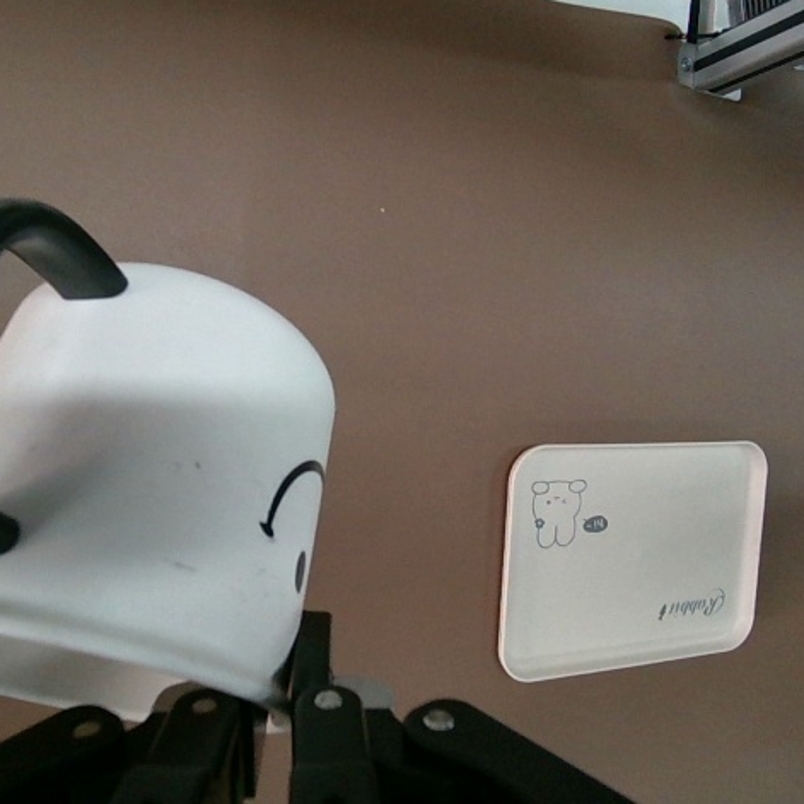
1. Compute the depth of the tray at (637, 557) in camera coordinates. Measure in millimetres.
Its depth is about 639 millimetres.
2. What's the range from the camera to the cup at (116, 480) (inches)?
4.6 inches, roughly.
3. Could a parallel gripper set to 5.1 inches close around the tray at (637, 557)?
No
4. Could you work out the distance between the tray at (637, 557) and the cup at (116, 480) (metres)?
0.637 metres
